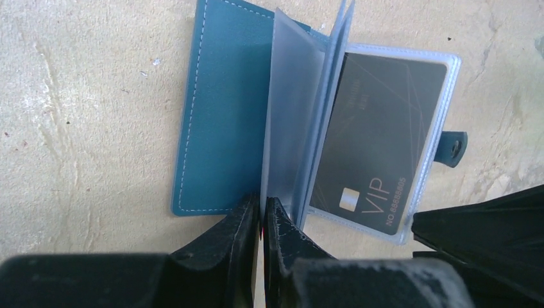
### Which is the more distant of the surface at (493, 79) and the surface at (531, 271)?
the surface at (493, 79)

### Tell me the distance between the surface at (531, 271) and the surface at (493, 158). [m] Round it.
about 0.19 meters

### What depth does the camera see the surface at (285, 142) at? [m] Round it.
about 0.14 meters

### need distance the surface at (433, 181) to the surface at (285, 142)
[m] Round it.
about 0.14 meters

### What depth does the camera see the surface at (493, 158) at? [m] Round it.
about 0.24 meters

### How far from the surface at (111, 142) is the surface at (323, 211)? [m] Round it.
about 0.12 meters

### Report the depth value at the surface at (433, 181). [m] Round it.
about 0.22 meters

